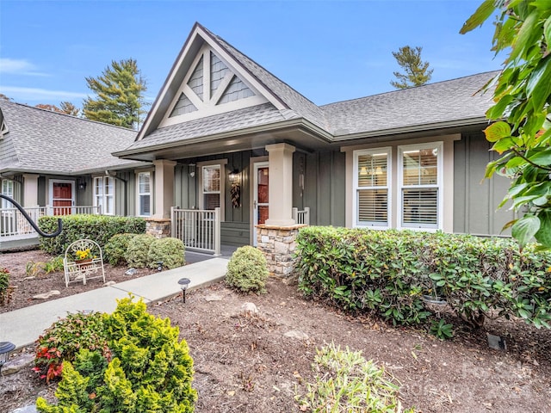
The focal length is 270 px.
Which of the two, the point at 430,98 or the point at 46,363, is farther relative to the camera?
the point at 430,98

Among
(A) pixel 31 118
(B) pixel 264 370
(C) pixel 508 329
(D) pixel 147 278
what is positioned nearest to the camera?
(B) pixel 264 370

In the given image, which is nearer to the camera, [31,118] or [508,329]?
[508,329]

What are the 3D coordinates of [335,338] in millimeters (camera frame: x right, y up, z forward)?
(737, -1628, 3324)

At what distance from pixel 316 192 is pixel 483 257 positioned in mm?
4080

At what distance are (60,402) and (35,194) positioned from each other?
44.6 ft

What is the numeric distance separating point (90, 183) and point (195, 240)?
310 inches

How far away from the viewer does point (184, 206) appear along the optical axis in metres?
9.08

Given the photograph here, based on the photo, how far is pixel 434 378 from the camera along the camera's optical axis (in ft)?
8.83

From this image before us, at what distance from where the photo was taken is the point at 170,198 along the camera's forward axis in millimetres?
7902

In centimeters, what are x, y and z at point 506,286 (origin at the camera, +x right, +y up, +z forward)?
(257, -88, 300)

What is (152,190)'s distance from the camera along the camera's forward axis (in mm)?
9766

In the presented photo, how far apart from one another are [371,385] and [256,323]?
1.52 m

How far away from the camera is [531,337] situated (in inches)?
134

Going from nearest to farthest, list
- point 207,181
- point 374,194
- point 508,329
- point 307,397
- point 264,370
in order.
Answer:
point 307,397
point 264,370
point 508,329
point 374,194
point 207,181

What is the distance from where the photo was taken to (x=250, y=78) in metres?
6.20

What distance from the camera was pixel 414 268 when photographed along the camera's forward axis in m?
3.48

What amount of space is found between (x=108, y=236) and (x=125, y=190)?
12.6ft

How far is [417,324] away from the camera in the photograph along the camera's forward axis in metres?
3.65

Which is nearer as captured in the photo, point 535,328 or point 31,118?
point 535,328

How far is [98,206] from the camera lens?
39.0 feet

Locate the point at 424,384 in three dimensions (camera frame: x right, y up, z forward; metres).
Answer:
(1.44, -1.71, 2.60)

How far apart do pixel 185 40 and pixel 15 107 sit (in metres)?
12.4
